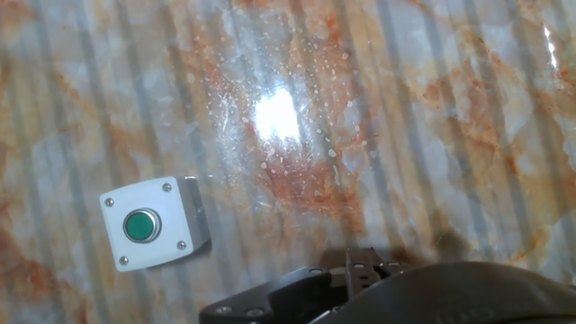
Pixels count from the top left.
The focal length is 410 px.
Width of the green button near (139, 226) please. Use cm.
2.4
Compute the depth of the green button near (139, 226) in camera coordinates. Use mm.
351
